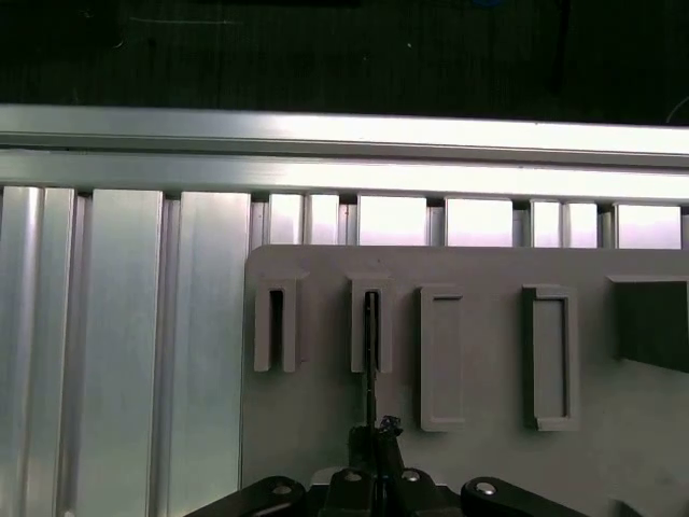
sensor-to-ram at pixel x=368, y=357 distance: 16.0 centimeters.
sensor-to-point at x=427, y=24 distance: 103.0 centimeters.
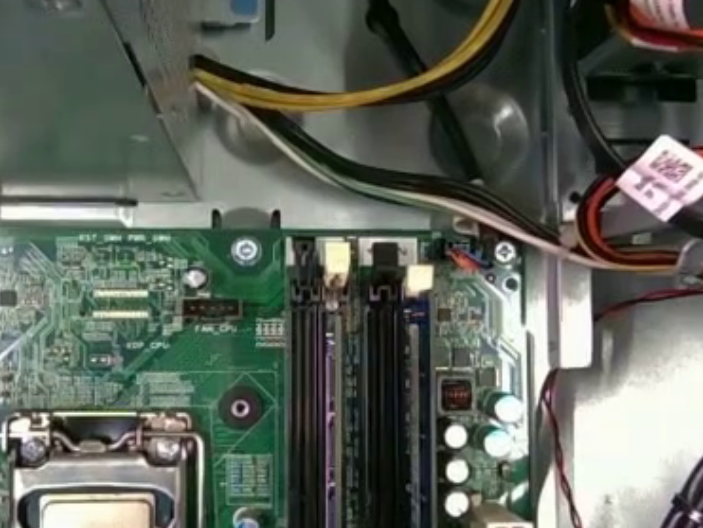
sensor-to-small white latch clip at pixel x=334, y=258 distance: 19.5 centimeters.
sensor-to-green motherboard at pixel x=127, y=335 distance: 20.2 centimeters.
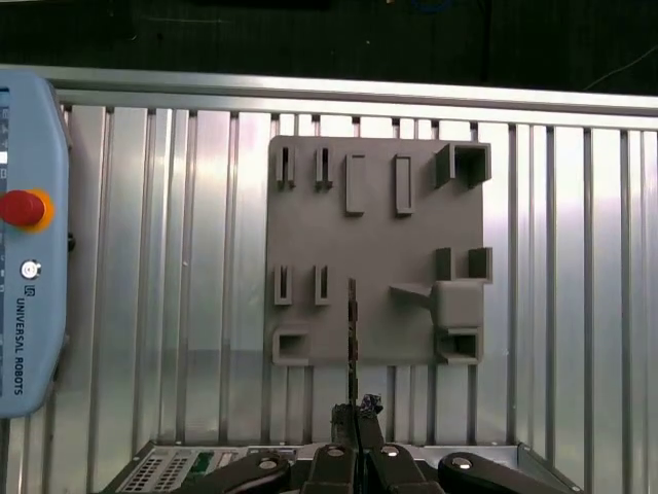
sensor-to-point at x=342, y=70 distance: 122.5 centimeters.
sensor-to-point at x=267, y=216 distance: 38.6 centimeters.
